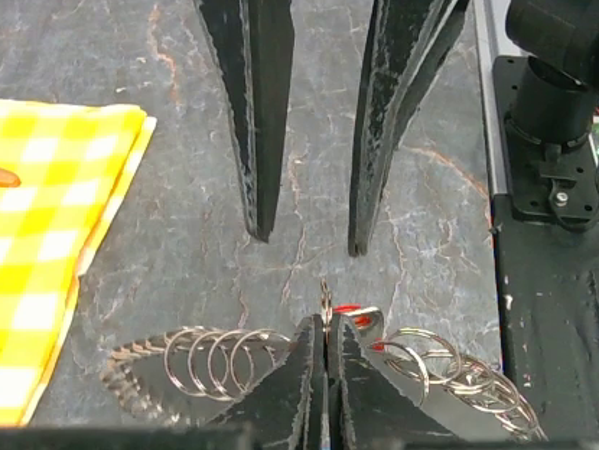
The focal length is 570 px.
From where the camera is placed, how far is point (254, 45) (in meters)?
0.129

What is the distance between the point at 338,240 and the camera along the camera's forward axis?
0.403 metres

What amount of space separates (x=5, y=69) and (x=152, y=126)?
173 mm

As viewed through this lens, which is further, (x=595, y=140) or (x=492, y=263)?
(x=595, y=140)

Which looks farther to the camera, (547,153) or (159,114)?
(159,114)

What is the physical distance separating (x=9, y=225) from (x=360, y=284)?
252 millimetres

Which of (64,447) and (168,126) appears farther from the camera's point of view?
(168,126)

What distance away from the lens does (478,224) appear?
41.0cm

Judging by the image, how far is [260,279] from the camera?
1.258 ft

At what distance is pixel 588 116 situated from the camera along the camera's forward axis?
42.1 centimetres

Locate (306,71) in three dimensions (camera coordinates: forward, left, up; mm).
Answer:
(534, -7, 142)

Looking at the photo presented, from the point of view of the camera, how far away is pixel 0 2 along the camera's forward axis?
623 mm

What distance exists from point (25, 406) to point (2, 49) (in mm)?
385

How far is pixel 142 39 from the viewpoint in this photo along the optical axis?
57.2cm

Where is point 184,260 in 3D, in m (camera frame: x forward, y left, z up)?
(0.395, 0.079, -0.025)

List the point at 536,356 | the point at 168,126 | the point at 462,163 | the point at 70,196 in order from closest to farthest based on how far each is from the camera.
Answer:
the point at 536,356 → the point at 70,196 → the point at 462,163 → the point at 168,126

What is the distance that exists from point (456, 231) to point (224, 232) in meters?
0.168

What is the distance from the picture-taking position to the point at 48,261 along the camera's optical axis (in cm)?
38.1

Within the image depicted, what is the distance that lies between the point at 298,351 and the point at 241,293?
0.863ft

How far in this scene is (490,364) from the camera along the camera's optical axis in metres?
0.337

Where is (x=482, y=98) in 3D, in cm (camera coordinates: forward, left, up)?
(50.6, -16.5, 11.4)

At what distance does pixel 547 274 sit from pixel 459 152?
0.429 ft

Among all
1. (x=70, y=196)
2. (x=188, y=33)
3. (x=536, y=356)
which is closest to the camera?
(x=536, y=356)
